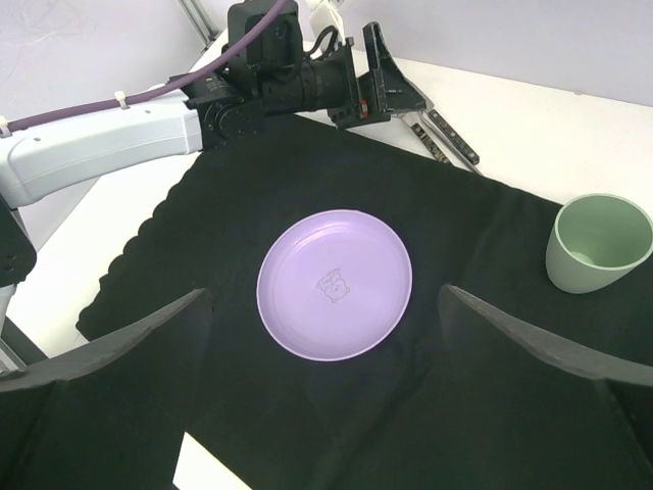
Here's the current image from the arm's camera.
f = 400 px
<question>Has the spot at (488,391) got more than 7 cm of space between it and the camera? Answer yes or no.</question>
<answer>yes</answer>
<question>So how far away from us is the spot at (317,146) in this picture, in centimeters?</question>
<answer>about 62.8 cm</answer>
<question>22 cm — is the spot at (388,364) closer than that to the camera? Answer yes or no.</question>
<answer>no</answer>
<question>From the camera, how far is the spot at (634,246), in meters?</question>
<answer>about 0.369 m</answer>
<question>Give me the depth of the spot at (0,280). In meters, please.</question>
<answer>about 0.350 m</answer>
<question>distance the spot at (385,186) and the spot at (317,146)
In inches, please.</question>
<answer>about 5.4 in</answer>
